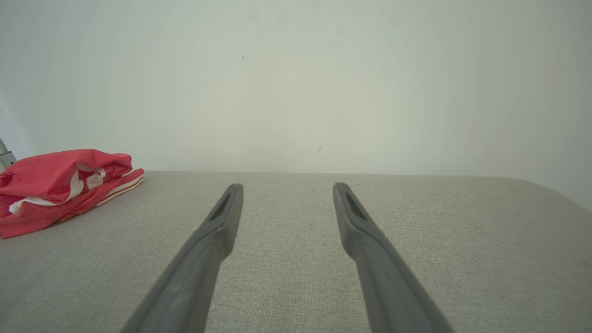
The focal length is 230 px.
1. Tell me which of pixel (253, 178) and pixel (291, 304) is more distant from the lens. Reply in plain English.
Pixel (253, 178), I'd say.
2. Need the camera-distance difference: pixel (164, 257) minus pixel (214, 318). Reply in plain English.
Close to 6.3 cm.
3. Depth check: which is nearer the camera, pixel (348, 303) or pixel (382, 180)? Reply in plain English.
Should be pixel (348, 303).
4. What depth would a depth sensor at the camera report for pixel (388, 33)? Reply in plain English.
47.2 cm.
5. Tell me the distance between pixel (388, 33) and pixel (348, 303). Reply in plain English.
They're about 51.2 cm apart.
